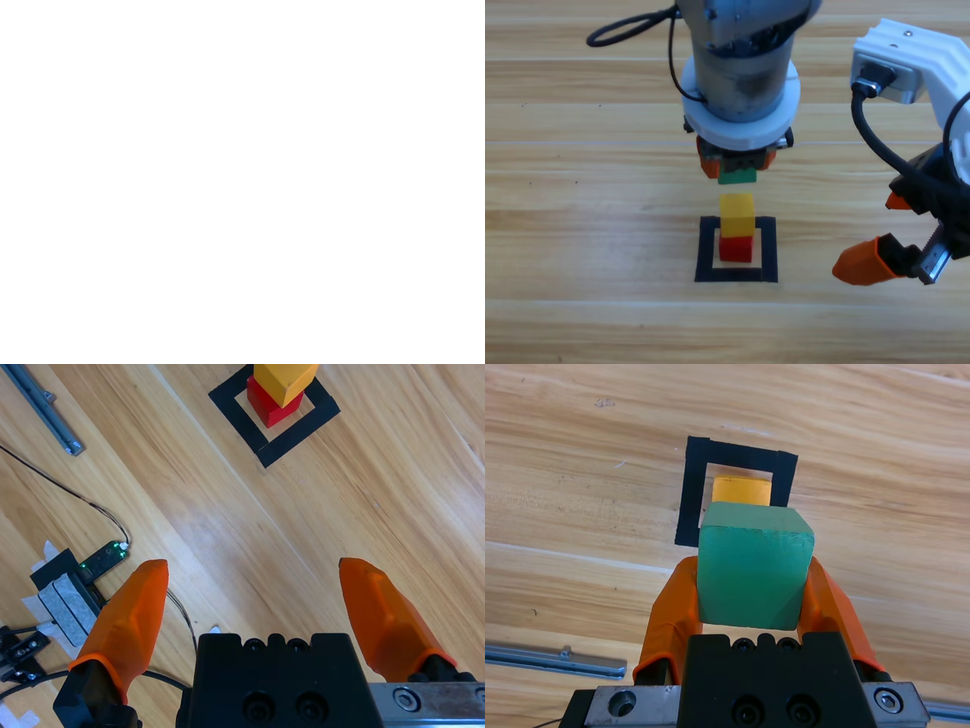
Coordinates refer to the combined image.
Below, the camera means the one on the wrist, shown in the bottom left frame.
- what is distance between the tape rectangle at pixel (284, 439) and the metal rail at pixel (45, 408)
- 0.255 m
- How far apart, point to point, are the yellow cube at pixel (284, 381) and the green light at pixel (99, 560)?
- 0.252 m
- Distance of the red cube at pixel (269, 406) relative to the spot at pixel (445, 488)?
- 0.213 m
